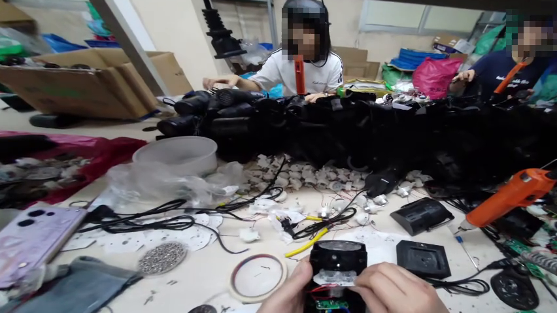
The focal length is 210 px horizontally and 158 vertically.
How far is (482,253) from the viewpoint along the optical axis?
29.6 centimetres

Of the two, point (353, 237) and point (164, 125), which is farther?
point (164, 125)

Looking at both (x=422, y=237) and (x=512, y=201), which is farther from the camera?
(x=422, y=237)

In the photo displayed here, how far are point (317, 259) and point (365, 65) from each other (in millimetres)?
3082

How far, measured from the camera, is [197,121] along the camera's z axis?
81.0 centimetres

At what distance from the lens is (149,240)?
451 mm

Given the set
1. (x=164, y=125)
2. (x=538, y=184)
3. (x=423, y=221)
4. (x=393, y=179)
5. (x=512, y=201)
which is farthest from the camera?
(x=164, y=125)

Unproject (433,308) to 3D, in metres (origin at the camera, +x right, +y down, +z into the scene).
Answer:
(0.141, 0.190, 0.146)

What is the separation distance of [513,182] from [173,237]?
587 mm

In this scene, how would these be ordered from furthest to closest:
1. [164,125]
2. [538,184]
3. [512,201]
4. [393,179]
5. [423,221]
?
[164,125] > [393,179] > [423,221] > [512,201] > [538,184]

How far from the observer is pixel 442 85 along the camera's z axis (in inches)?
74.80

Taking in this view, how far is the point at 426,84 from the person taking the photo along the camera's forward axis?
6.325 feet

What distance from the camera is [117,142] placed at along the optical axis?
0.695 meters

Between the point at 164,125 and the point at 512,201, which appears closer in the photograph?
the point at 512,201

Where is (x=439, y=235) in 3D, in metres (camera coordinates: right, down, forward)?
(0.332, 0.221, 0.345)

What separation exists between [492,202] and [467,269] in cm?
19.2

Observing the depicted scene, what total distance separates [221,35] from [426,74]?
2482 millimetres

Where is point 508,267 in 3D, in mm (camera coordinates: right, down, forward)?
(415, 271, 260)

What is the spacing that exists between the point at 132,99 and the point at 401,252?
41.49 inches

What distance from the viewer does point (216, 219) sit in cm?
47.2

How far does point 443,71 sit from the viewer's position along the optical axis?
1.782 meters

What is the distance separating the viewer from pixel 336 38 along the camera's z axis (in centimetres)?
263.1

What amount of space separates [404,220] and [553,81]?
311.9cm
